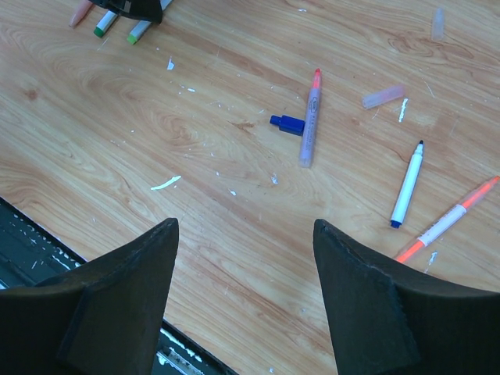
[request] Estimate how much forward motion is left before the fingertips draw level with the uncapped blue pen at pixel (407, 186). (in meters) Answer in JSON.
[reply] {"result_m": 0.10}
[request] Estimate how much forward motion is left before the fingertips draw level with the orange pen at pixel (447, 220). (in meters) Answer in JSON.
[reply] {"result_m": 0.07}
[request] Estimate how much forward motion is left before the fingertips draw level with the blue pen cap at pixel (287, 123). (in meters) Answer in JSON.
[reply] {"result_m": 0.16}
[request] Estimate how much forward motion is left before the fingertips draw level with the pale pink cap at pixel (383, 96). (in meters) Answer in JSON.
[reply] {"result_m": 0.17}
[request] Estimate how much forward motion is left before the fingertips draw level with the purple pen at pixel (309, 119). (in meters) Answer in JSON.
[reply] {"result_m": 0.16}
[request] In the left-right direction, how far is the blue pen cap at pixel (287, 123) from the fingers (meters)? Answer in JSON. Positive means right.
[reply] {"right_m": 0.05}
